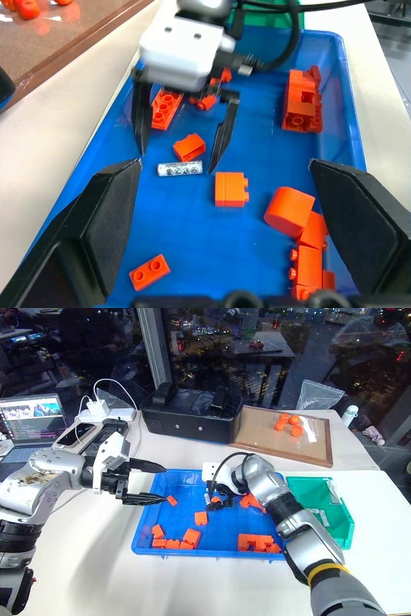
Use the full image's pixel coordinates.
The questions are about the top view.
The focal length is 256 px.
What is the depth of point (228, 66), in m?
0.19
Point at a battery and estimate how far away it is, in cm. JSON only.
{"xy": [180, 169], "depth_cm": 24.1}
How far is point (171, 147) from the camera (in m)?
0.27
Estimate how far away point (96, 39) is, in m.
0.41
